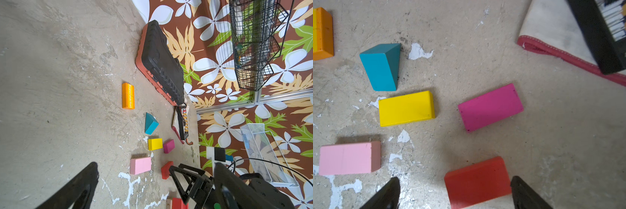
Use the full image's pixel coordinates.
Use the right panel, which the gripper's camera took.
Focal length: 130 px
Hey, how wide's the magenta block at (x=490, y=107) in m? 0.028 meters
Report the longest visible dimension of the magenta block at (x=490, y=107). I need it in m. 0.060 meters
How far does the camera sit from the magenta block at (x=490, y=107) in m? 0.128 meters
